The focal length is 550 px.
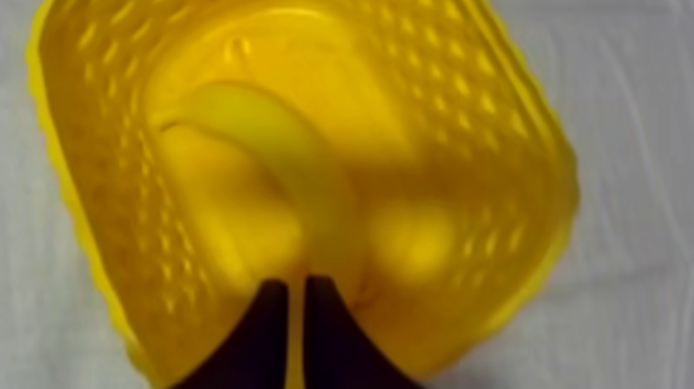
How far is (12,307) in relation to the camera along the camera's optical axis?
0.277m

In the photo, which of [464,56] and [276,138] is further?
[276,138]

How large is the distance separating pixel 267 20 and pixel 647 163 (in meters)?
0.248

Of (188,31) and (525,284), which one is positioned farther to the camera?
(188,31)

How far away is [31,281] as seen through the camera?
0.919ft

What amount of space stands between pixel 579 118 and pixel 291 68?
17.4 cm

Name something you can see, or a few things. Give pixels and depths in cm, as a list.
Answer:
- banana (278, 161): 29.5 cm

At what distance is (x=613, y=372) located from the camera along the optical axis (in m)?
0.290

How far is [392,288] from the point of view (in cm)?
28.7

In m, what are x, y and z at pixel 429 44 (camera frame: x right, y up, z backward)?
(0.040, 0.072, -0.256)

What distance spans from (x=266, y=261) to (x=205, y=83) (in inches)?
4.17

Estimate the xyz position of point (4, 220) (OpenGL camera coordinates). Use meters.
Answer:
(-0.204, -0.016, -0.284)

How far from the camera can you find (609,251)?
0.985ft

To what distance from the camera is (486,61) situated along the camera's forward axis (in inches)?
8.88

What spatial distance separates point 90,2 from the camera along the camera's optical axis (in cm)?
21.8

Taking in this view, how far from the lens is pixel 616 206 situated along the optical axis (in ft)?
1.000

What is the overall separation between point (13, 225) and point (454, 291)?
251 mm

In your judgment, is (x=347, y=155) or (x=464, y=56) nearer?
(x=464, y=56)
